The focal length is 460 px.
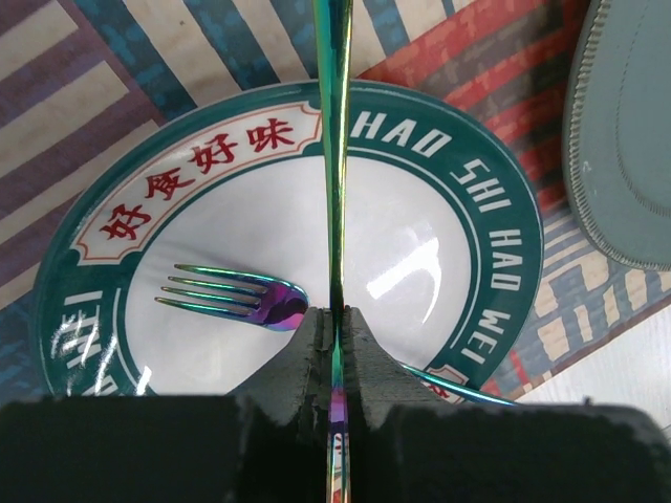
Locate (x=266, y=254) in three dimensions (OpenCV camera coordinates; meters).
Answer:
(-0.026, 0.001, 0.174)

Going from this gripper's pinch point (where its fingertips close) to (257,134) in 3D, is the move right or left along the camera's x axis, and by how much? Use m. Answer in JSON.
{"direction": "left", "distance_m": 0.024}

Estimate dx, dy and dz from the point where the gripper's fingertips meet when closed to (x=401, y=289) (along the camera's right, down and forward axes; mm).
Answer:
(28, -3, 53)

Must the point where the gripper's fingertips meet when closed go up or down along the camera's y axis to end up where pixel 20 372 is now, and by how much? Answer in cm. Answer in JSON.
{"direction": "down", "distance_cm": 2.8}

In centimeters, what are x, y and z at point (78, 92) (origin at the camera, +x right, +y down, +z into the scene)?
(-7.5, -4.6, 13.3)

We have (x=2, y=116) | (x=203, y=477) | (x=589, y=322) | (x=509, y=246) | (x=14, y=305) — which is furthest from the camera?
(x=589, y=322)

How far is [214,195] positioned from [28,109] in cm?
5.7

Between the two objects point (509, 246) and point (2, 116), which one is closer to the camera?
point (2, 116)

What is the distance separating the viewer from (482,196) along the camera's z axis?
0.176 metres

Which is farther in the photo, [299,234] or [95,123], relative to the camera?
[299,234]

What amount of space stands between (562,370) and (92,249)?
0.266 meters

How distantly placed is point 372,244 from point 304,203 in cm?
3.6

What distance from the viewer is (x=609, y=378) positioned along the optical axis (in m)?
0.311

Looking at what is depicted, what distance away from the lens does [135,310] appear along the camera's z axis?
16.9 centimetres

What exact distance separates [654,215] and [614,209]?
3.3cm

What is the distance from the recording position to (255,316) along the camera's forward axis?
0.186 m

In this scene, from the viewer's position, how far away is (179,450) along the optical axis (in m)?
0.031

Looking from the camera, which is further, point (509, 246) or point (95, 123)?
point (509, 246)

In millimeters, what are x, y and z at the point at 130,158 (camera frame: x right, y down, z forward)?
(-56, -25, 124)

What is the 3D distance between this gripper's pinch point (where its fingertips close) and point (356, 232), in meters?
0.042

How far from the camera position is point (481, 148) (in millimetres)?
157

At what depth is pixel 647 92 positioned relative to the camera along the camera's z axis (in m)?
0.177

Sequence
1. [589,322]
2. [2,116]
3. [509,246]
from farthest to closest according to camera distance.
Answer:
[589,322] → [509,246] → [2,116]

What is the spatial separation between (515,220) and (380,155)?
6.4 centimetres

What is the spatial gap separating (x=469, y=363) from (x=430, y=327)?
0.100ft

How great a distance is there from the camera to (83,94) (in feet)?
0.437

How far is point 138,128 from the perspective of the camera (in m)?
0.142
